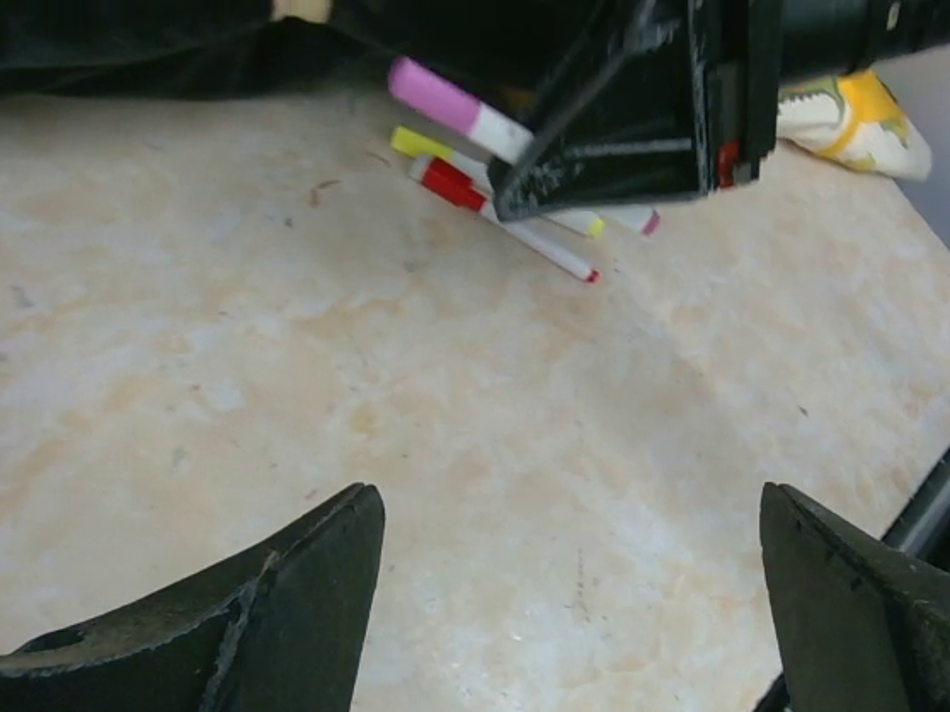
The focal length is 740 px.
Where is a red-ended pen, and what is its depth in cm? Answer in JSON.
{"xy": [440, 178], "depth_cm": 37.1}
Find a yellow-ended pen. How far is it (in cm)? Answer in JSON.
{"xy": [411, 143], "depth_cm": 37.5}
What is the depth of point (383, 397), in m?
0.319
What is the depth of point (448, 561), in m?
0.302
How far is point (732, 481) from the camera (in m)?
0.394
